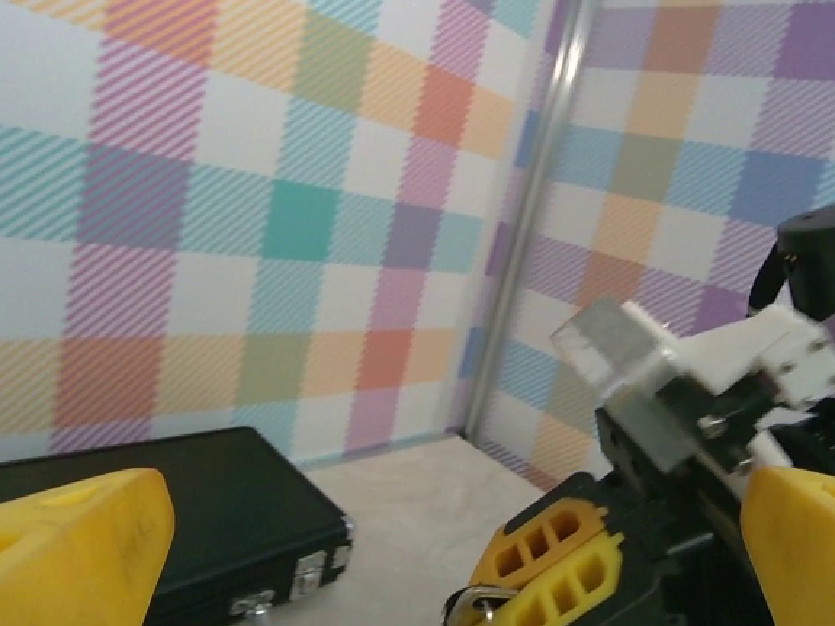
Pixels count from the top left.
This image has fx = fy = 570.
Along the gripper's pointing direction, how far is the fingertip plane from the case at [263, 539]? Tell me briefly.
Still 25.6cm.
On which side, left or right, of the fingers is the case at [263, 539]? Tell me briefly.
Going by the photo, left.
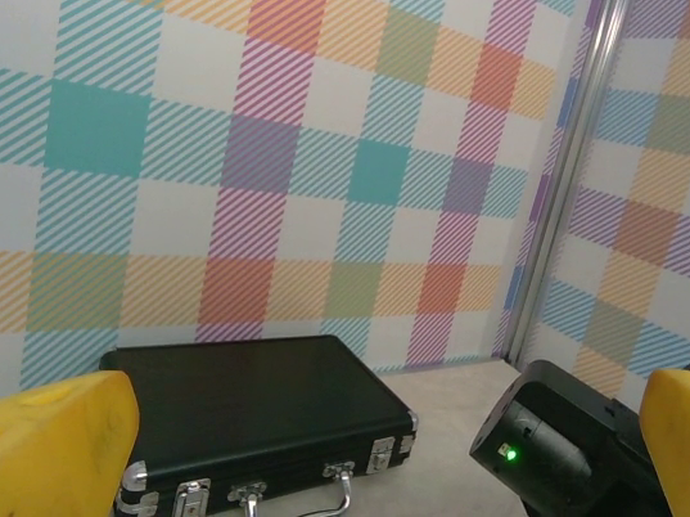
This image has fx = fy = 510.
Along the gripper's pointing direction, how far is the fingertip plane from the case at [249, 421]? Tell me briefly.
Still 27.7cm.
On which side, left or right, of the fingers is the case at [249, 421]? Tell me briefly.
Going by the photo, left.
